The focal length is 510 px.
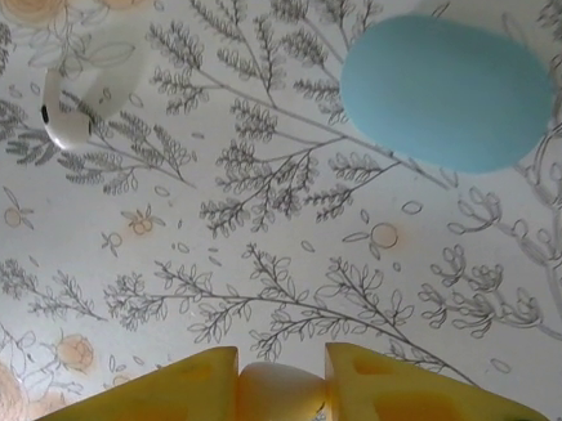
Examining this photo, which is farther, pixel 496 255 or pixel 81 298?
pixel 81 298

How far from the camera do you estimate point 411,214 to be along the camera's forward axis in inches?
6.83

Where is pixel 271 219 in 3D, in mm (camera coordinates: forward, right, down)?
(188, -4, 3)

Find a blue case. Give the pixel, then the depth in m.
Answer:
(449, 92), 0.138 m

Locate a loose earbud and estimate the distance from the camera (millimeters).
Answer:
(67,130), 192 millimeters

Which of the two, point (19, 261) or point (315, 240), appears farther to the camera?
point (19, 261)

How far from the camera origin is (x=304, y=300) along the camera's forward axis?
0.624 ft

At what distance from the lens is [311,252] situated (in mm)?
186

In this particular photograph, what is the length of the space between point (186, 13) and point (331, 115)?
0.066m

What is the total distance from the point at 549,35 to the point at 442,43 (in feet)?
0.138

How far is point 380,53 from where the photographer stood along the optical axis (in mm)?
142

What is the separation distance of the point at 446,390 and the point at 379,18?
128 mm

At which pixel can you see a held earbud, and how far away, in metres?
(279, 404), 0.092 metres

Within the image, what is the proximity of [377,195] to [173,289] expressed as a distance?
0.295 feet

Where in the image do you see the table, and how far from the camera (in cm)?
(248, 231), 19.1 cm

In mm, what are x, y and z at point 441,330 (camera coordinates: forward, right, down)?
(178, 56, 42)

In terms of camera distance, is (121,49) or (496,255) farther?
(121,49)

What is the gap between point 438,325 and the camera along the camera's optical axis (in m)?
0.178

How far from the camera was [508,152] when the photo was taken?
0.137m

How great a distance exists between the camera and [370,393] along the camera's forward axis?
0.073 meters

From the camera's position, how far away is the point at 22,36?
0.663 feet
